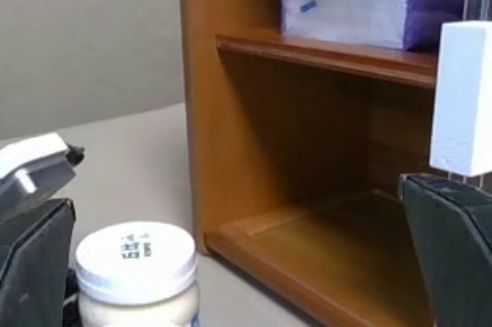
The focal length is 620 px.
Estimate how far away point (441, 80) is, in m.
0.224
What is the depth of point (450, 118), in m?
0.224
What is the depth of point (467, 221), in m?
0.085
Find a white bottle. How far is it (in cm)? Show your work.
Location: (133, 265)
Edge pixels: (77, 276), (195, 276)
Size in the image = 195 - 77 = 118 px
Real size ~ 5.1 cm
Distance from the camera = focal length * real size / size in the image = 620 * 5.1 / 118 = 26.8 cm
